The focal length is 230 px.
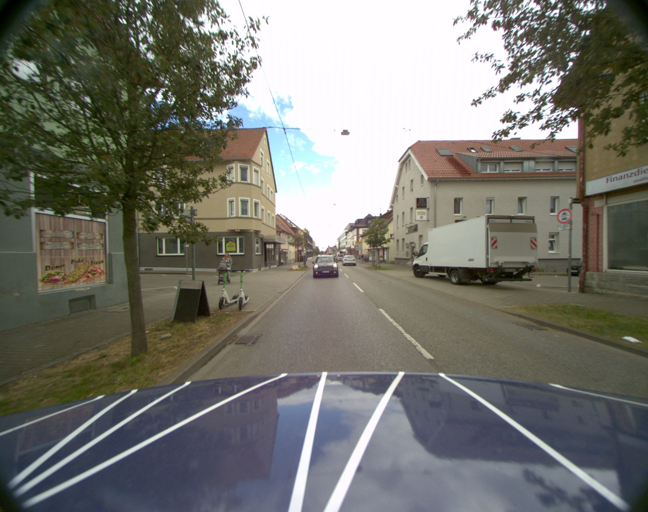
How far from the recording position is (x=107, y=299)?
6.76 m

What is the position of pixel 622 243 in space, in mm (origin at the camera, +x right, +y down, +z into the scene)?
(9431, -483, 7216)

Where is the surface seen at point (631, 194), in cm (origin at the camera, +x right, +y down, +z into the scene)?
(931, -194, 693)

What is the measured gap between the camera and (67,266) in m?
5.84

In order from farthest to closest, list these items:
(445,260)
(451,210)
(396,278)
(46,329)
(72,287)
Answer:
(451,210) > (396,278) > (445,260) > (72,287) > (46,329)

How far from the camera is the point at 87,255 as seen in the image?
251 inches

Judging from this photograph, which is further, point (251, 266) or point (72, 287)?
point (251, 266)

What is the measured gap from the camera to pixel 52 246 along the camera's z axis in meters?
5.56

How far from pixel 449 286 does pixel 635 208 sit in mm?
6358

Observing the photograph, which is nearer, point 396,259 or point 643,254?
point 643,254

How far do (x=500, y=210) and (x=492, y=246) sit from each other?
572 inches

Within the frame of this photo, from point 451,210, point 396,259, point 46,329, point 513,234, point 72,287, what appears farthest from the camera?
point 396,259

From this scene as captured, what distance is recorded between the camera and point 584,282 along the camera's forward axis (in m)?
8.12

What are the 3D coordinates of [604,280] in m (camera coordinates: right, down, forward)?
(9.31, 0.73, 7.57)

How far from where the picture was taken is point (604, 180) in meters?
7.52

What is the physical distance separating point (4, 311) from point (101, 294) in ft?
6.49

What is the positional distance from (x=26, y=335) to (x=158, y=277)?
43.3ft

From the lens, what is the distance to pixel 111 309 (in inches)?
270

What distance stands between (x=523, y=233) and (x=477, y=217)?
40.9ft

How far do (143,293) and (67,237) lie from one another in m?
5.11

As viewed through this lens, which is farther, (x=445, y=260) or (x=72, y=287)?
(x=445, y=260)

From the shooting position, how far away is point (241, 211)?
20.2 metres

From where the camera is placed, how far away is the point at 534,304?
283 inches
